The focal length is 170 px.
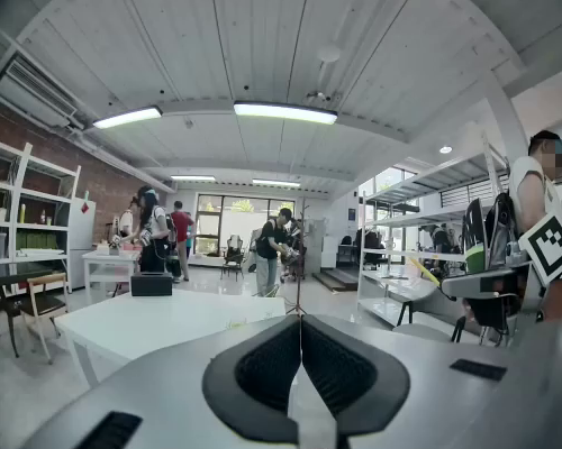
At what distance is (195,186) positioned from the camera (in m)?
5.228

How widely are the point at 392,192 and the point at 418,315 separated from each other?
1828 mm

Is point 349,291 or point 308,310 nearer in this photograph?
point 308,310

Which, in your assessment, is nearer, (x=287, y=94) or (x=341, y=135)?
(x=287, y=94)

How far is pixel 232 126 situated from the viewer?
2.671m

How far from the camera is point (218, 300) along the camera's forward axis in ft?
2.629

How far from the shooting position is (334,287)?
139.50 inches

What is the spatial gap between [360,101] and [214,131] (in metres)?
2.467

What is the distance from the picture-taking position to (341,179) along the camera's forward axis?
13.327ft

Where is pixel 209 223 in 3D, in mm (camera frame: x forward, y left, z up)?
(5250, 2265, 28)

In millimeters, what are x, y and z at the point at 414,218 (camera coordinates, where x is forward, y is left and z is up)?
(1593, -1514, 86)

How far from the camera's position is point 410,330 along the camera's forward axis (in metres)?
0.956

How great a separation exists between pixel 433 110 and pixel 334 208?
159.44 inches

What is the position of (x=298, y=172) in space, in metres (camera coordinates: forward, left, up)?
(4.011, -0.407, 1.275)

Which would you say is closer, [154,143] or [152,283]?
[152,283]

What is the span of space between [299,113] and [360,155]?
1956 millimetres

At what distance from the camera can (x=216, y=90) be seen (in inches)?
73.40

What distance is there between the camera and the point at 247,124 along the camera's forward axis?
260.3 cm

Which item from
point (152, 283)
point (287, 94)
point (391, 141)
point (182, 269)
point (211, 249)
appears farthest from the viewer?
point (211, 249)

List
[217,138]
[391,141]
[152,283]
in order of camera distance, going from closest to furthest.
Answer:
[152,283], [391,141], [217,138]

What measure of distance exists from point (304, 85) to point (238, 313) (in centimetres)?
235.9

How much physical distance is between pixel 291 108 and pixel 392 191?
1.734m

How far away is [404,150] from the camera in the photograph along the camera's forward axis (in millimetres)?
2382
